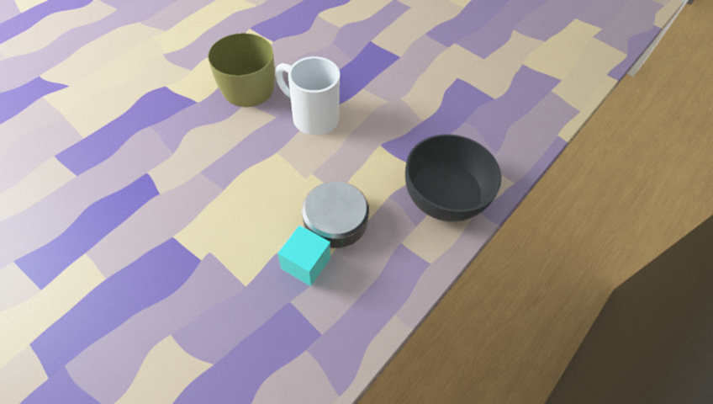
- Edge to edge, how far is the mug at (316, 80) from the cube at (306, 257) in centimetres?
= 18
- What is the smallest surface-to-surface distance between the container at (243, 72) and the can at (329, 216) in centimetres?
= 19
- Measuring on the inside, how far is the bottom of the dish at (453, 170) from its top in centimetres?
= 4
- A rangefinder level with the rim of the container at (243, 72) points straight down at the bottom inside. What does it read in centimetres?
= 7
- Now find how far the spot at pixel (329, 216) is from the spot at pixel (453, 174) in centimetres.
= 20
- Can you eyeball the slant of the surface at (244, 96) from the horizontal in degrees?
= 83
